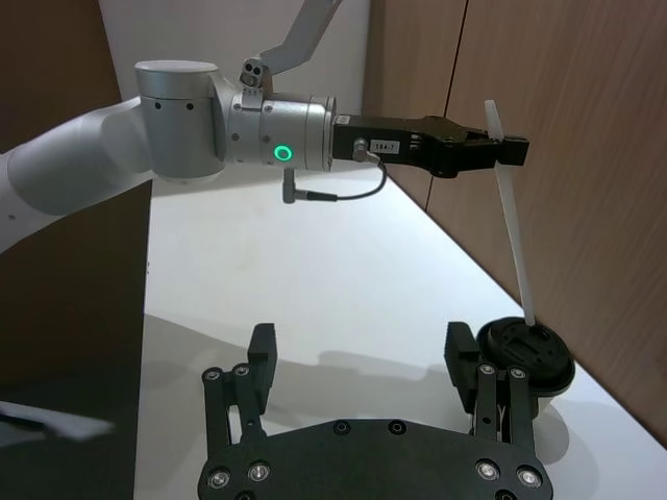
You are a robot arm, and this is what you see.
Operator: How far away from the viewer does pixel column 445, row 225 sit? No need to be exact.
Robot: 74 centimetres
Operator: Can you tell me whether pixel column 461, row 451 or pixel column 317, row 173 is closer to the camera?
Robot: pixel column 461, row 451
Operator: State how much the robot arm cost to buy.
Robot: Can't tell from the photo.
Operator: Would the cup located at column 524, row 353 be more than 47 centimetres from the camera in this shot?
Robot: no
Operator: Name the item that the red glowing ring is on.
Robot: The glowing ring is green, not red, and it's on the silver robot arm.
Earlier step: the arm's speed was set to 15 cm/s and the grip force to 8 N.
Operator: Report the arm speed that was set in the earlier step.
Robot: The arm speed was set to 15 cm/s.
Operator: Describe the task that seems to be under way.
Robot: A robot arm seems to be putting a straw into, or taking it out of, a lidded cup.
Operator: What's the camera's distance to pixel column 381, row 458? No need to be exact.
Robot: 11 centimetres
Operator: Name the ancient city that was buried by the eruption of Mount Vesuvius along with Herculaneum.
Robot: Pompeii
